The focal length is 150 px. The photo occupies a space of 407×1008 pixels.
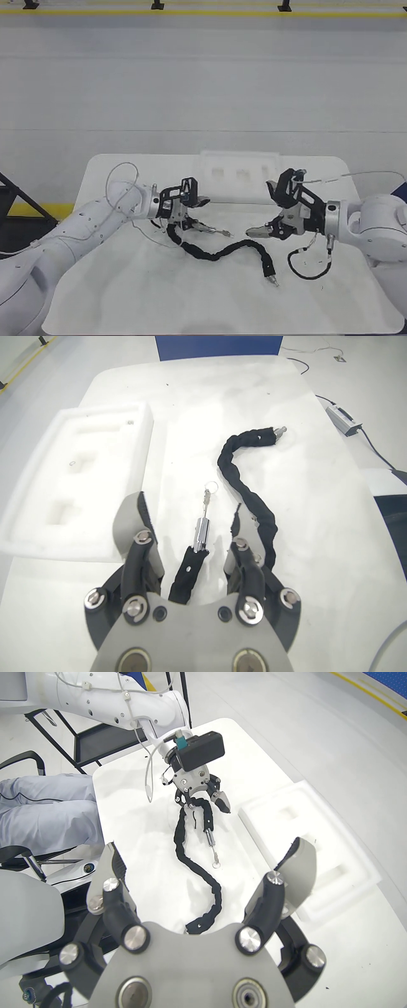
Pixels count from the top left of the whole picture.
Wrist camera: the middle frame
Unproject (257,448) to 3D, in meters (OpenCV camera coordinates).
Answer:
(0.117, -0.108, 0.279)

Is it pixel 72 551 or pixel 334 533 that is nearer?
pixel 72 551

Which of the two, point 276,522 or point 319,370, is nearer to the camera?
point 276,522

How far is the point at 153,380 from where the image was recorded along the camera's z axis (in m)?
0.400

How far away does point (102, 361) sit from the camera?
1.705 meters

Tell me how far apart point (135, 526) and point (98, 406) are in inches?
13.39

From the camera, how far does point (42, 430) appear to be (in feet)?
4.175

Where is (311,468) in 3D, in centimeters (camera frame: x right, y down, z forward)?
(20.1, -6.6, 25.4)

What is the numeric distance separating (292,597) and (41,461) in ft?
1.272

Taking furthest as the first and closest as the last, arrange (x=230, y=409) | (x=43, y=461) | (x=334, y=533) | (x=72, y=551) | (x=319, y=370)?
1. (x=319, y=370)
2. (x=230, y=409)
3. (x=43, y=461)
4. (x=334, y=533)
5. (x=72, y=551)

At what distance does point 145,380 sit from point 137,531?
48.8 cm

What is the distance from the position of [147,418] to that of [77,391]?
6.325ft

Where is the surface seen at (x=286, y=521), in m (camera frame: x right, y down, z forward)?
(0.134, 0.021, 0.220)

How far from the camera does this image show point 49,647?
16.7 cm

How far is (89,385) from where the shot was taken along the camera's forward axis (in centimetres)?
150.0

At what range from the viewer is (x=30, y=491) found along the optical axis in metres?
0.231

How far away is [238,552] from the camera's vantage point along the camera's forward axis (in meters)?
0.085

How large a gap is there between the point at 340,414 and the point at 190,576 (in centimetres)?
157.5

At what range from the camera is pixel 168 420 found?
32.7 cm

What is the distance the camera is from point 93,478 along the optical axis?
233 millimetres

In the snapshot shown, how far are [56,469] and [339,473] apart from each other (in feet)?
1.587

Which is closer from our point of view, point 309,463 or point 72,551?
point 72,551

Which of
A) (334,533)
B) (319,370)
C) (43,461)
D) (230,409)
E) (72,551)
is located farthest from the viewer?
(319,370)
